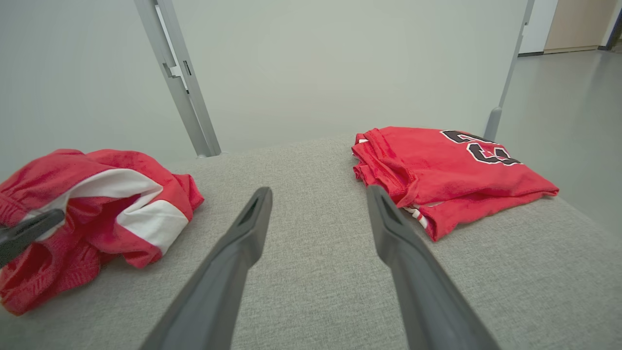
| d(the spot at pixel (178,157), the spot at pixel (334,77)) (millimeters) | 524 |
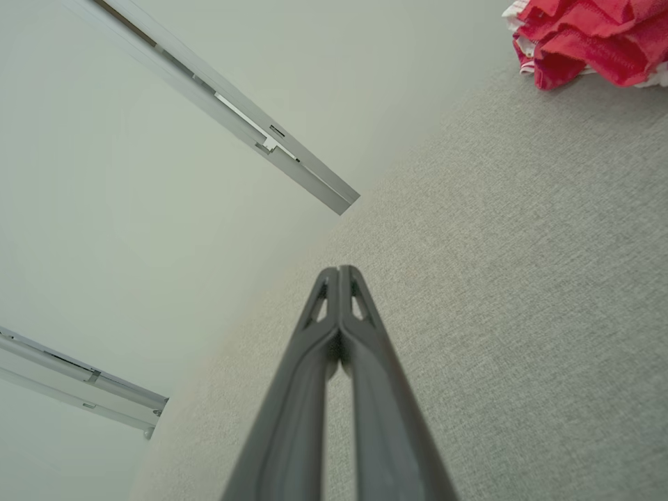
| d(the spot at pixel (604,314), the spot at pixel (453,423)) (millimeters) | 95 |
